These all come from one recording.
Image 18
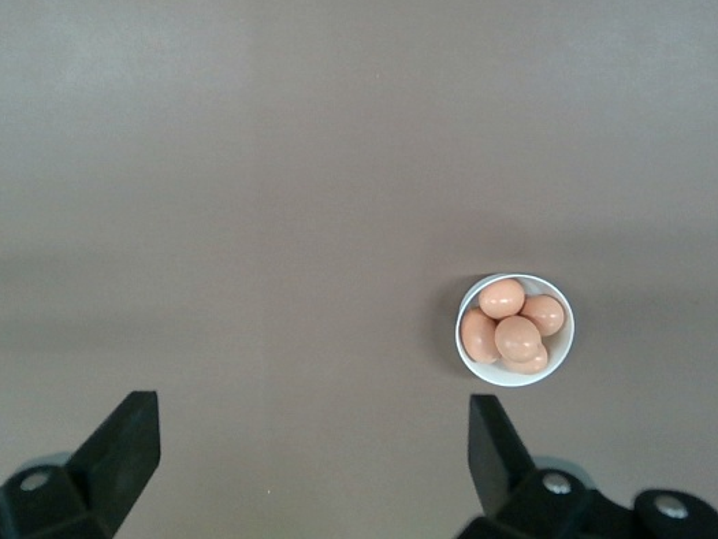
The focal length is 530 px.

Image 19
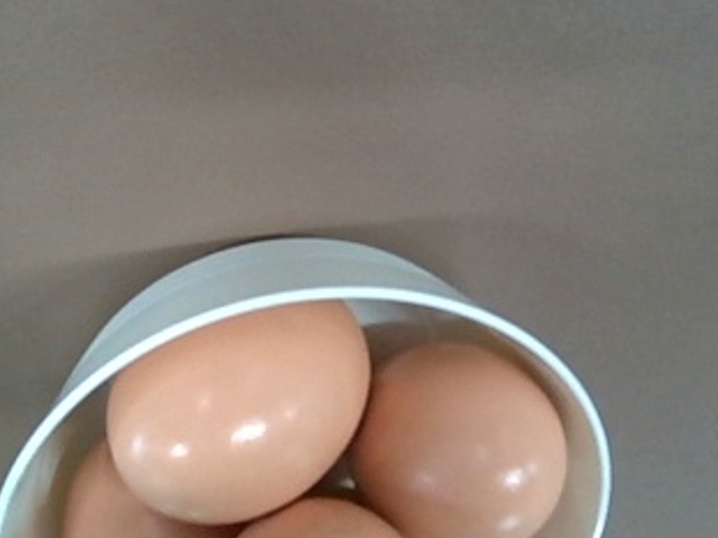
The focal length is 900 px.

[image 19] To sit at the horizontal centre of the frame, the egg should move right.
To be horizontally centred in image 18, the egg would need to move left.
